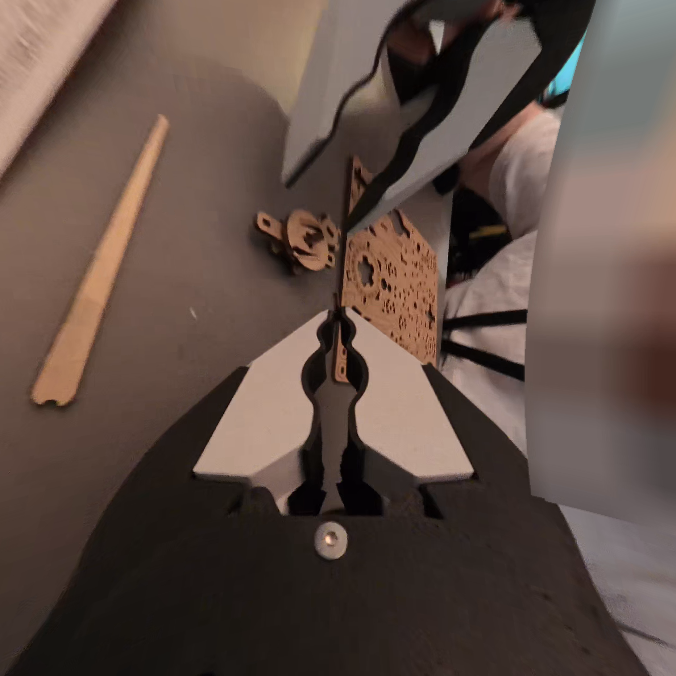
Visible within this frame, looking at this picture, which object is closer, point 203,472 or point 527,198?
point 203,472

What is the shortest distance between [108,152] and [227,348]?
0.254 ft

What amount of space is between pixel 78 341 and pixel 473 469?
112 mm

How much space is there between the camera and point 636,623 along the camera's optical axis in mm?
179

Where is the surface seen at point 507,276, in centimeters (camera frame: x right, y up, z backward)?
(19.1, 7.0, -32.6)

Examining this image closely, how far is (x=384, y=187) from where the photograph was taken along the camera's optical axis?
5.00 inches

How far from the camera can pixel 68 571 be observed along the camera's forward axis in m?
0.08

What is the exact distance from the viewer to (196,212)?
119 mm

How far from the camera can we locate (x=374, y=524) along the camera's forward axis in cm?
5.2

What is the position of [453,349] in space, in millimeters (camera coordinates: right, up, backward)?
(132, -12, -331)

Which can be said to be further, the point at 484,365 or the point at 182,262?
the point at 484,365

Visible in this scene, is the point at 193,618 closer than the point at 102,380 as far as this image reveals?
Yes

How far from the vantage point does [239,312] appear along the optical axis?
0.13 metres

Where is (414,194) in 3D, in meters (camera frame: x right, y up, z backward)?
(0.081, 0.152, -0.308)

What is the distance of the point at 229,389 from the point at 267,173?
0.12 metres

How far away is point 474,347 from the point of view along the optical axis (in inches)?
12.83

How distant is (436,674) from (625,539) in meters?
0.26

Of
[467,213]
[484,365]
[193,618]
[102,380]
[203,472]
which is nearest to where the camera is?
[193,618]

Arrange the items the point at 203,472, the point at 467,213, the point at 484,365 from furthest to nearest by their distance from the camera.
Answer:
the point at 467,213 → the point at 484,365 → the point at 203,472

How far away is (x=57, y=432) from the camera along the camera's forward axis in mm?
83

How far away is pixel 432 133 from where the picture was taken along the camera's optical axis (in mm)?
119

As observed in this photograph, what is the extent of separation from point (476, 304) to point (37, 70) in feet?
1.18

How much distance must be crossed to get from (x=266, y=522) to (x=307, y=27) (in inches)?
10.26
